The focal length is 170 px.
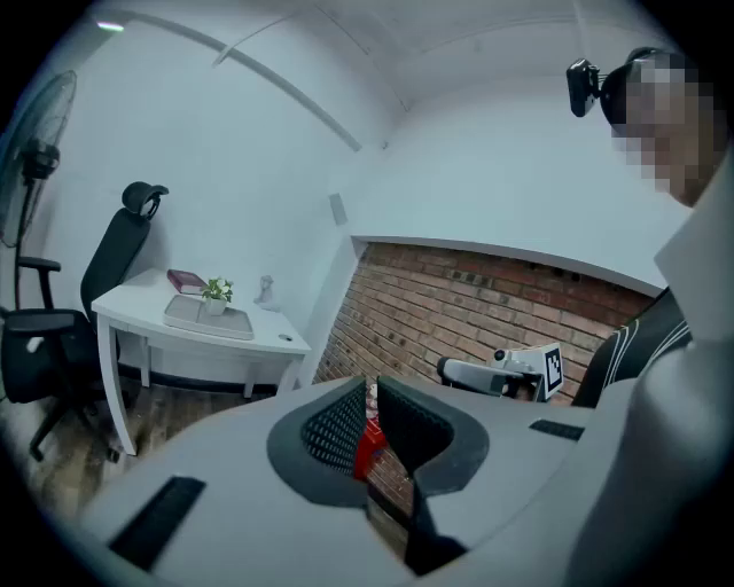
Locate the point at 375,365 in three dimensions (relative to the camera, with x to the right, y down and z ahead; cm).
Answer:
(4.1, 41.4, 92.7)

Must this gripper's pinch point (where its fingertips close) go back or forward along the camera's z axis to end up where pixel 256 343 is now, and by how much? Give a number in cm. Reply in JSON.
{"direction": "forward", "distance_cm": 42.4}

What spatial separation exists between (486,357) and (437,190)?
83.9 centimetres

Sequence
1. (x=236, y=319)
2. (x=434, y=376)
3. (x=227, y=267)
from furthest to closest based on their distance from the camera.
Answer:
(x=227, y=267)
(x=434, y=376)
(x=236, y=319)

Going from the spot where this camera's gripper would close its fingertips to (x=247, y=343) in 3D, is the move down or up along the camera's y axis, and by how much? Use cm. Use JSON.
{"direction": "down", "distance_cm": 12.2}

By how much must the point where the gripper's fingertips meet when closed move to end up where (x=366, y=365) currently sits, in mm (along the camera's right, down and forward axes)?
(-18, 378, 856)

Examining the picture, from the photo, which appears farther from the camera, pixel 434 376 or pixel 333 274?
pixel 333 274

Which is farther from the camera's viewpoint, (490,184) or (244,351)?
(490,184)

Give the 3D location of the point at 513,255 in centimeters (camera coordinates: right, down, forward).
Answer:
(58.5, -14.8, 57.1)

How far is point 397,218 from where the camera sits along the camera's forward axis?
0.943m

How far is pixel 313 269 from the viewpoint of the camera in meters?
1.224

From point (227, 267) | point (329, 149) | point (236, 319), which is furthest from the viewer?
point (329, 149)

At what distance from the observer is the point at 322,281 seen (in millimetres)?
1167

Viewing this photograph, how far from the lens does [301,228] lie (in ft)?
3.577

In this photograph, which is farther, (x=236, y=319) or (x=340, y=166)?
(x=340, y=166)

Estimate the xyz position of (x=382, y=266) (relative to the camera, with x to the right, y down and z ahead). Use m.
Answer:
(0.093, -0.165, 1.115)

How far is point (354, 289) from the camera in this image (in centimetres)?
122.5

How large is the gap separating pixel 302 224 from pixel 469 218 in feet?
3.268

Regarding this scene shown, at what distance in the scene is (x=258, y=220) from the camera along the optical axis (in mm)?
897

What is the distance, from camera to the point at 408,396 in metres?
0.076

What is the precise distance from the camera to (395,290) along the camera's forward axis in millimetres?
996

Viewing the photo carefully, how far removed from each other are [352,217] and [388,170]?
477 mm

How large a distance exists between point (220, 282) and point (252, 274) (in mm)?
477

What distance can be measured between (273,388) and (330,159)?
6.039 ft

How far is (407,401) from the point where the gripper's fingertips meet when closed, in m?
0.037

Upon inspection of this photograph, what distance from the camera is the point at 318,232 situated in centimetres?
117.7

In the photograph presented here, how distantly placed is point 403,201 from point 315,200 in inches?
23.65
